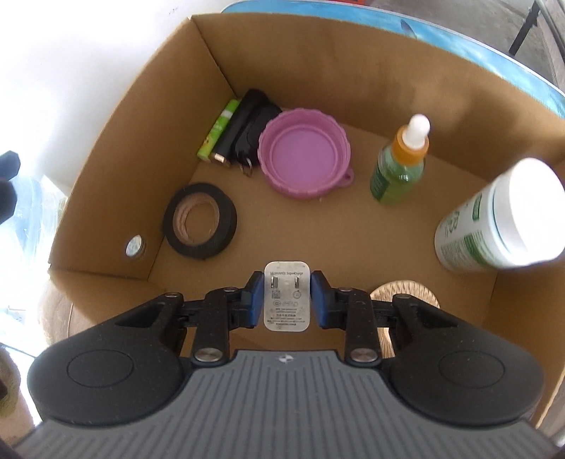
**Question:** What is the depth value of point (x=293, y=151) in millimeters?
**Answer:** 209 millimeters.

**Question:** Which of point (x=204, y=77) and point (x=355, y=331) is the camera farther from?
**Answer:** Point (x=204, y=77).

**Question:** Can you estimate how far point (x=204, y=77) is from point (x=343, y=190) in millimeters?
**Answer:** 151 millimeters.

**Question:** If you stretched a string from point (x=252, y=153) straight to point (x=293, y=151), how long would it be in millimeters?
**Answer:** 35 millimeters.

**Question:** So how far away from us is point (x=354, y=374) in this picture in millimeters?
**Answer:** 51 millimeters.

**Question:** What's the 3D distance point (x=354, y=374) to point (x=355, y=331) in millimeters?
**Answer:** 18 millimeters.

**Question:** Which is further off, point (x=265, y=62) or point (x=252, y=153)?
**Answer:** Point (x=252, y=153).

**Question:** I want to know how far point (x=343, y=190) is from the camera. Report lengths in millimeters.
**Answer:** 212 millimeters.

